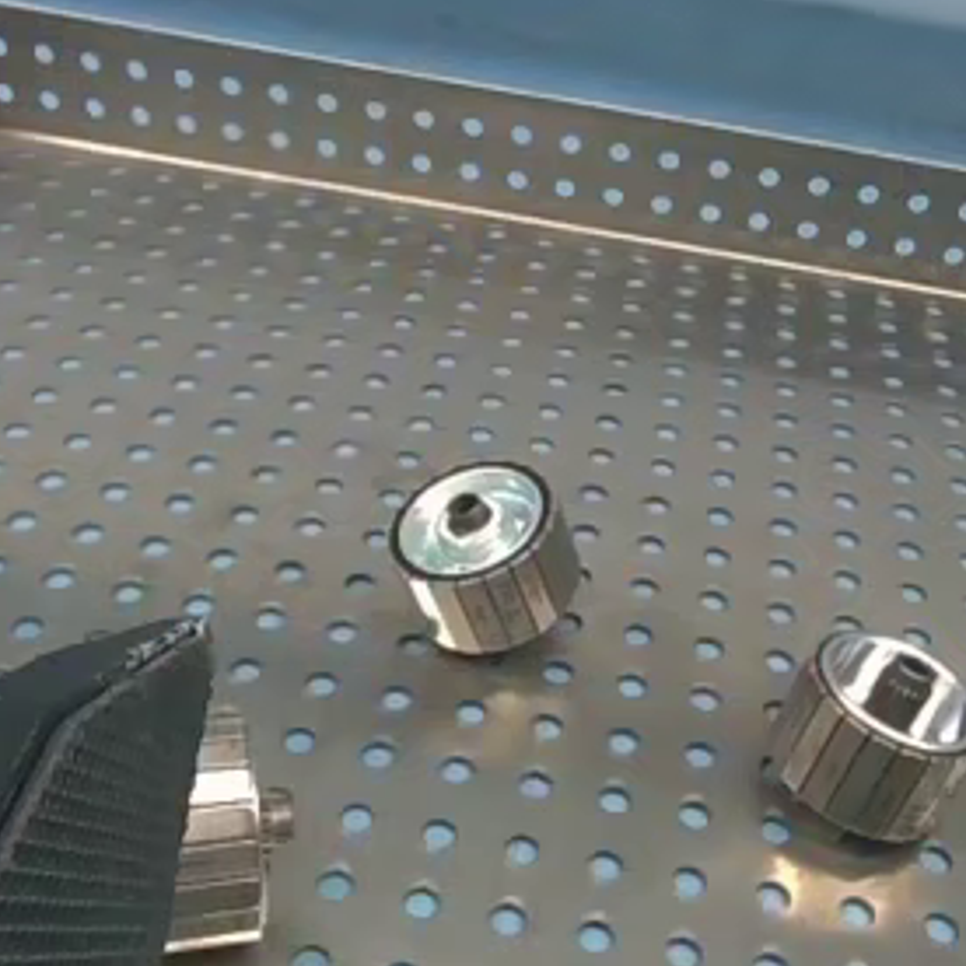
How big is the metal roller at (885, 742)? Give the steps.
Real span ≈ 3.4 cm
Opposite edges: (795, 682), (952, 787)
Span in the image = √((952 − 795)² + (787 − 682)²) = 189 px
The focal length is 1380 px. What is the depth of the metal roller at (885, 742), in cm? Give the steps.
Distance = focal length × real span ÷ span in the image = 1380 × 3.4 ÷ 189 = 24.8 cm
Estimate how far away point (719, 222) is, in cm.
43.0
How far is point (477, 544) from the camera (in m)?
0.278
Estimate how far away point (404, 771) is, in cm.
26.4
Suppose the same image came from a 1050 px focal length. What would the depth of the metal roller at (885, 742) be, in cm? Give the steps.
Distance = focal length × real span ÷ span in the image = 1050 × 3.4 ÷ 189 = 18.9 cm
